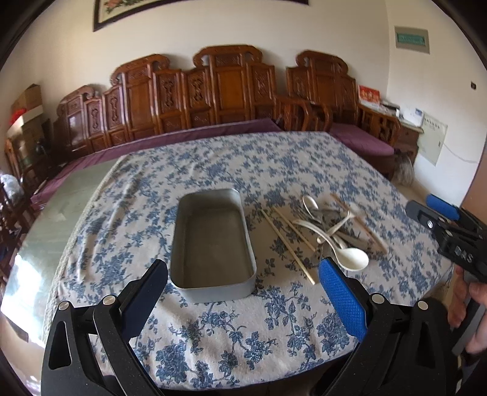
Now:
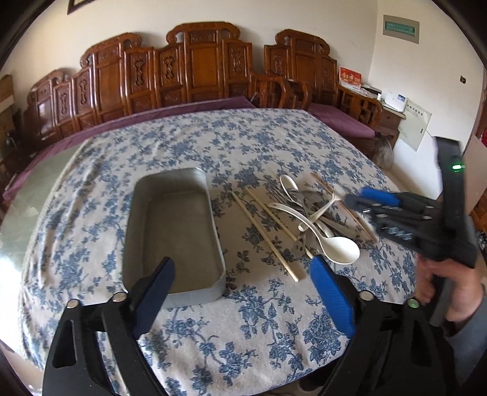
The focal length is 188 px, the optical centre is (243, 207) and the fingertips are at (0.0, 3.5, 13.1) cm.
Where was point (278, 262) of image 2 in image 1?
[299, 268]
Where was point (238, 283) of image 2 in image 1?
[265, 284]
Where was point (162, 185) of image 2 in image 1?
[201, 202]
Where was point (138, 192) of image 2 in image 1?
[180, 207]
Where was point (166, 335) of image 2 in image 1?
[201, 325]
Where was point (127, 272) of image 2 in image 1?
[174, 273]
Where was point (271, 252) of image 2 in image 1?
[293, 260]
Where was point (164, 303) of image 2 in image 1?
[201, 299]
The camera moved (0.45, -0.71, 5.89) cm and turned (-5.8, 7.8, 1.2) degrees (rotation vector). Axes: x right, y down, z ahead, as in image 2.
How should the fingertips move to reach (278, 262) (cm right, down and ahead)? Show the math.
Same point in image 1: (299, 268)
Lens distortion: too large to triangulate
Estimated depth ≈ 25.6 cm
Right of the camera ≈ 4.9 cm
Down from the camera ≈ 7.8 cm
From the fingertips = (right, down, depth) - fingertips = (4.9, 7.8, 25.6) - (0.0, 3.5, 13.1) = (4.9, 4.3, 12.5) cm
Between the fingers? no
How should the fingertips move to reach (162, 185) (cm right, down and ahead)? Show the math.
Same point in image 1: (201, 202)
Lens distortion: too large to triangulate
Estimated depth ≈ 31.3 cm
Right of the camera ≈ -14.5 cm
Down from the camera ≈ -3.9 cm
From the fingertips = (right, down, depth) - fingertips = (-14.5, -3.9, 31.3) - (0.0, 3.5, 13.1) = (-14.5, -7.4, 18.2) cm
Between the fingers? no
